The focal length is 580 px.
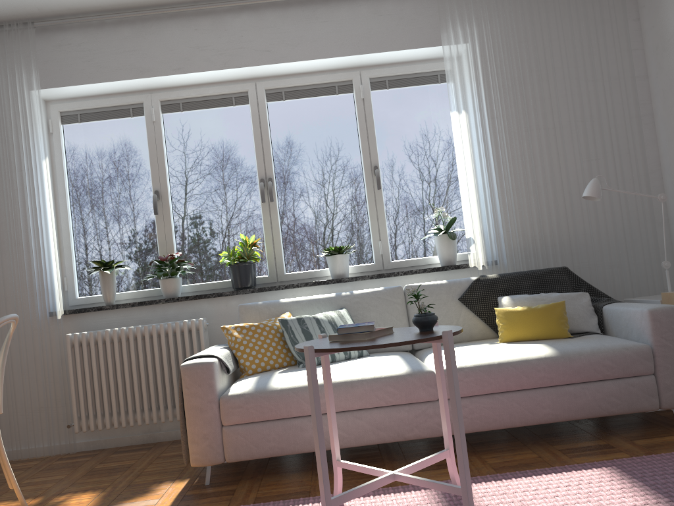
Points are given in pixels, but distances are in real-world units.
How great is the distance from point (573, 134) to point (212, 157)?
8.26 feet

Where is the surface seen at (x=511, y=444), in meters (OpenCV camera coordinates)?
(0.87, 0.90, 2.90)

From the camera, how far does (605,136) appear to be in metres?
3.95

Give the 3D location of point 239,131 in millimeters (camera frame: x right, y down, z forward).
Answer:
(-709, -955, 4234)

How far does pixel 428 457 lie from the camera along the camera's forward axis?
2256mm

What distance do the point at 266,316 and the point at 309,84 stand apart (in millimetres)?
1771

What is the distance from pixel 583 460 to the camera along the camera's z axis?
100.0 inches

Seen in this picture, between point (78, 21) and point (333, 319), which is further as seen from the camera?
point (78, 21)

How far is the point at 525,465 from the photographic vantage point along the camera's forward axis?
2.57 metres

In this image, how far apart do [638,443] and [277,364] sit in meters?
1.81

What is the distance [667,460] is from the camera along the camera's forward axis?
2.39 metres

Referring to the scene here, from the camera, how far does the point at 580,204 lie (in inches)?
154

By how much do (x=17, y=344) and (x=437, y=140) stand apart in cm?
320

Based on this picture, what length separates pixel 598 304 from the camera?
3.37 m

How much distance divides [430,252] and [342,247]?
26.7 inches

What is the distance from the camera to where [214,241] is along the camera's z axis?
4194mm

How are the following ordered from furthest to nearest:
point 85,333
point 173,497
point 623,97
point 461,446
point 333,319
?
point 623,97
point 85,333
point 333,319
point 173,497
point 461,446

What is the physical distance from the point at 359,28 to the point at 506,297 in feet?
6.84

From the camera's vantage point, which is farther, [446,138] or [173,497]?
[446,138]

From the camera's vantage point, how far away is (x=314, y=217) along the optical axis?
4.21 metres

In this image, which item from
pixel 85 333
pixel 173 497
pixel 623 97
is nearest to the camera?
pixel 173 497

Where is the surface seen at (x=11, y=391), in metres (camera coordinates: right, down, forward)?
(-2.12, 0.84, 3.81)

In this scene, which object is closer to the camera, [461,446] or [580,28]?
[461,446]
